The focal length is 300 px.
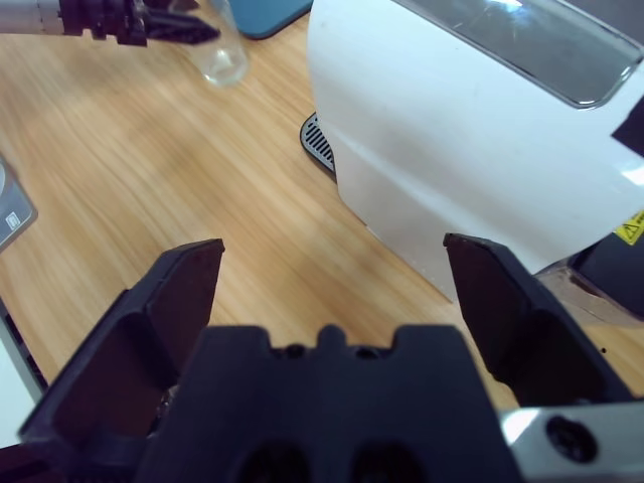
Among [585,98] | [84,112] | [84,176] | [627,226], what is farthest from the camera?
[84,112]

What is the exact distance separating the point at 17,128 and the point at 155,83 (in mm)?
223

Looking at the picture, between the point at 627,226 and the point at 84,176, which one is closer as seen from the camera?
the point at 627,226

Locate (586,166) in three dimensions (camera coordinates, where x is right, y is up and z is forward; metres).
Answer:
(0.105, 0.037, 0.121)

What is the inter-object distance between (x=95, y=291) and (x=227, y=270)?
0.160 m

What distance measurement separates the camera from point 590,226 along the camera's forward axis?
13.1 centimetres

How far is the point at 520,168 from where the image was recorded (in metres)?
0.138

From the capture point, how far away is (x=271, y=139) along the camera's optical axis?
0.380m

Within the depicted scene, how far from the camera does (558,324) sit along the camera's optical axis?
70 millimetres

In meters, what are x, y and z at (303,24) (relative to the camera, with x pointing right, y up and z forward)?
(-0.038, 0.330, 0.423)

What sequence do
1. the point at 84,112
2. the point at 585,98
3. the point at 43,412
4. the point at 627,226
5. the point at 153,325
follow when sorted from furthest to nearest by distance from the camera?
the point at 84,112
the point at 627,226
the point at 585,98
the point at 153,325
the point at 43,412

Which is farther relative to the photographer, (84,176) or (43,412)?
(84,176)

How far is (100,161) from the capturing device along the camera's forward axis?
393 millimetres

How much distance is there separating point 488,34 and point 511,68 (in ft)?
0.064

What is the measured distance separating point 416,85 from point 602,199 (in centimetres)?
9.8

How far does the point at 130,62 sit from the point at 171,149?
17.6 cm

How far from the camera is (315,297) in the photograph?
32.4 centimetres

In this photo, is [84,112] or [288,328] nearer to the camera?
[288,328]

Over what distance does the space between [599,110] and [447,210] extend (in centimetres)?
8.7

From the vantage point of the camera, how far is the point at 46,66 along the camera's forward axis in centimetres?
44.9

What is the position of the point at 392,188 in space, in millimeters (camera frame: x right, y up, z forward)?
(47, 50, 221)

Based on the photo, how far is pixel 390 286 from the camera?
0.321m

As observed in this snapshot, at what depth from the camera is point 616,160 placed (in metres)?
0.115
